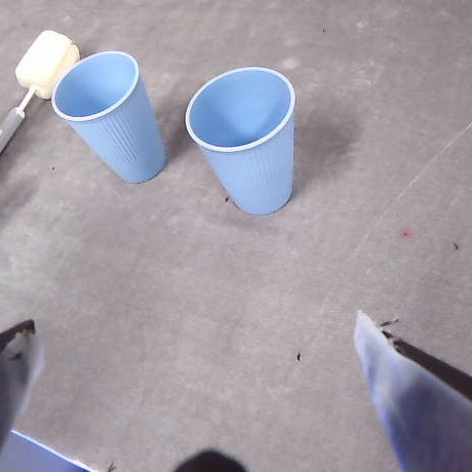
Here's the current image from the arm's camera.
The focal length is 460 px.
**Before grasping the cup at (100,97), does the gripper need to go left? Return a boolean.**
True

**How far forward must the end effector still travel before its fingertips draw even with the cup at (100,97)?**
0.357 metres

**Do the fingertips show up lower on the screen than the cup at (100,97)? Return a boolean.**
True

